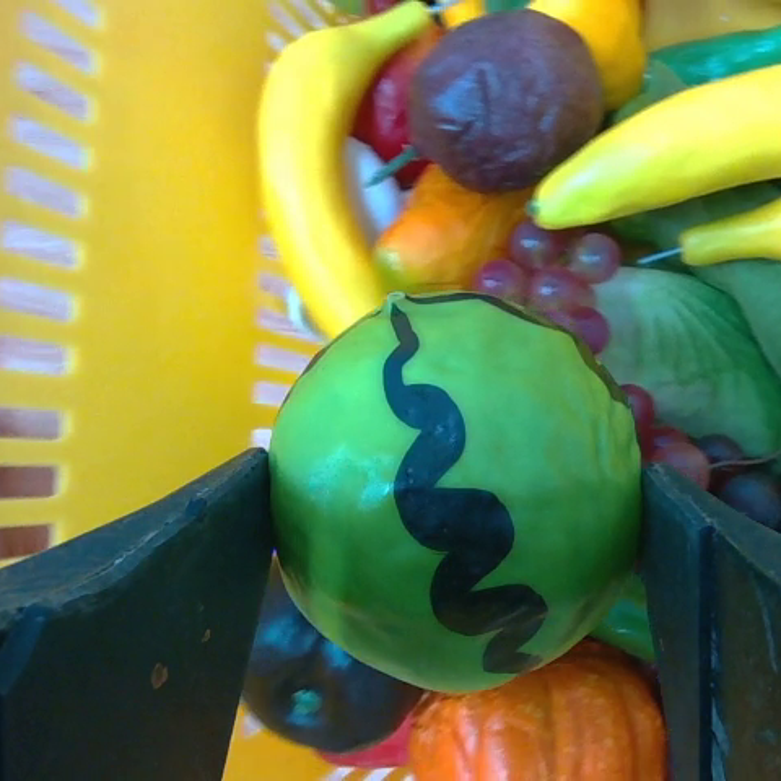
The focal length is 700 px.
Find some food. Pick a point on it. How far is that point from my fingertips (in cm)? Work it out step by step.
Where the fingertips would meet: at (456, 471), depth ≈ 14.9 cm
Food: at (508, 85), depth ≈ 21.2 cm
Forward = object depth - fingertip depth = 21.2 - 14.9 = 6.3 cm
Right of the fingertips ≈ 1.3 cm
Down from the fingertips ≈ -10.9 cm
Total distance = √(forward² + right² + down²) = √(6.3² + 1.3² + (-10.9)²) = 12.7 cm
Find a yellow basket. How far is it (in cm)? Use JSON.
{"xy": [62, 288], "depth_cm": 19.6}
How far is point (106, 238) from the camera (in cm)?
21.0
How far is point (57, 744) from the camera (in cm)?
7.2
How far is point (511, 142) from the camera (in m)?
0.22
